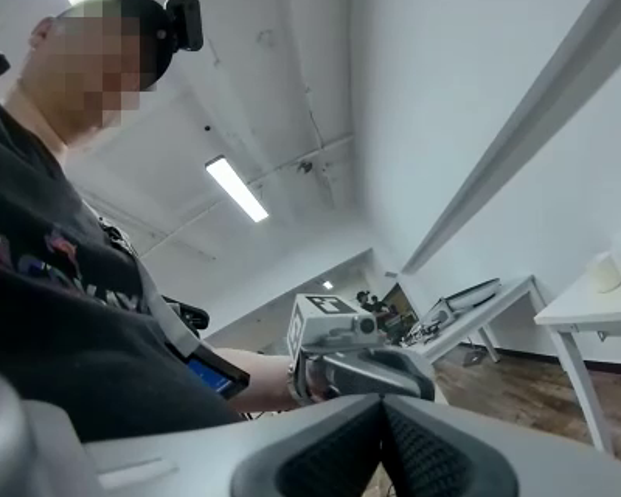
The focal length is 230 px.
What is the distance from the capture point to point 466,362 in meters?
2.016

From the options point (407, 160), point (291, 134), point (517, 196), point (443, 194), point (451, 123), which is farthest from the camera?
point (291, 134)

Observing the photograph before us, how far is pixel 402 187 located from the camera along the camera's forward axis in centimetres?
213.5

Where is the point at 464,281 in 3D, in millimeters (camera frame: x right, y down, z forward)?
(1485, 302, 1921)

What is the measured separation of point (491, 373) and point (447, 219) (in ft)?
4.871

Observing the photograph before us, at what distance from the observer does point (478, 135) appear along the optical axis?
3.078 feet

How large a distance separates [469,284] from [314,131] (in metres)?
2.303

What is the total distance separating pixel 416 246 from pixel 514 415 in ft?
6.238

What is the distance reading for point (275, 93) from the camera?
224.3 cm

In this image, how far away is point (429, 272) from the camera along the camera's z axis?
9.086ft

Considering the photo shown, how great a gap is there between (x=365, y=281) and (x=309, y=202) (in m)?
1.992

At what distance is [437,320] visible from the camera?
4.021 ft

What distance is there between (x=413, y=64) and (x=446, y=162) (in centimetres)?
65.6

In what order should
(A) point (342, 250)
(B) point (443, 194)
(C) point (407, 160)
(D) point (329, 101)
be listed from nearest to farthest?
(B) point (443, 194) < (C) point (407, 160) < (D) point (329, 101) < (A) point (342, 250)

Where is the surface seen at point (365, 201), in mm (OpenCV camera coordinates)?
(846, -767, 3653)

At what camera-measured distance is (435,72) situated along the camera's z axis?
1036 mm

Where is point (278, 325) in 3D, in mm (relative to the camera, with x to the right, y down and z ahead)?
(-720, 1607, 4941)

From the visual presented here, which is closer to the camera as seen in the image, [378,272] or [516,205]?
[516,205]

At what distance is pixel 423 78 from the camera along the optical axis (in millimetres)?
1164

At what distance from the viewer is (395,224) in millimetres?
2818

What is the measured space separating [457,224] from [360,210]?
2.541 metres

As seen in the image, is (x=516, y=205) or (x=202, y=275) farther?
(x=202, y=275)

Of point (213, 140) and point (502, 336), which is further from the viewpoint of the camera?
point (213, 140)
